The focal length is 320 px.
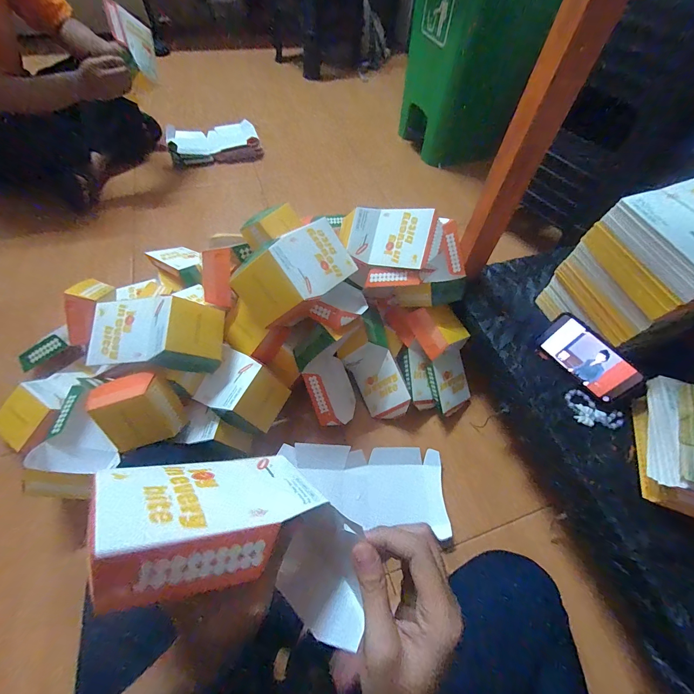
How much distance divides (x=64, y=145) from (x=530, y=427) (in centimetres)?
142.0

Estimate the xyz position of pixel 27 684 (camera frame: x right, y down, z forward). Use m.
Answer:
(-0.472, 0.499, 0.481)

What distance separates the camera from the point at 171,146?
112.4 centimetres

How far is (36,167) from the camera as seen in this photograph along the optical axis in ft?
3.091

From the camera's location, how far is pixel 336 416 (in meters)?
0.650

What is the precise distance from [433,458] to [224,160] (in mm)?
1187

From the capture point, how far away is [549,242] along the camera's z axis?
44.36 inches

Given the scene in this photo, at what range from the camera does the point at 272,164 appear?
1.186 metres

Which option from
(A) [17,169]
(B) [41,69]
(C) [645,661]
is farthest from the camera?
(B) [41,69]

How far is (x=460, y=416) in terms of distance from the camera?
68.7 cm

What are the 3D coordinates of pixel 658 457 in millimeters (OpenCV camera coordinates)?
(445, 159, 460)

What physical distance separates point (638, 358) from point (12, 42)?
175.2cm

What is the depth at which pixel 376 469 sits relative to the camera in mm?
623

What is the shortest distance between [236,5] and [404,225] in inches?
89.51

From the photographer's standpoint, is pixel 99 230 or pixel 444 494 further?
pixel 99 230

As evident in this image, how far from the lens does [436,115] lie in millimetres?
1154

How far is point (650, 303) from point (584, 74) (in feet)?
1.054

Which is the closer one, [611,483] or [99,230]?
[611,483]

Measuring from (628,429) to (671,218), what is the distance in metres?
0.331

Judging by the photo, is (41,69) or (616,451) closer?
(616,451)

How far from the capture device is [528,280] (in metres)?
0.707

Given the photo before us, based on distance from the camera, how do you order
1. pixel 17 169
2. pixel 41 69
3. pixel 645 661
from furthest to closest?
pixel 41 69
pixel 17 169
pixel 645 661

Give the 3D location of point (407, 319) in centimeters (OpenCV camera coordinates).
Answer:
(12.5, -5.6, 67.4)
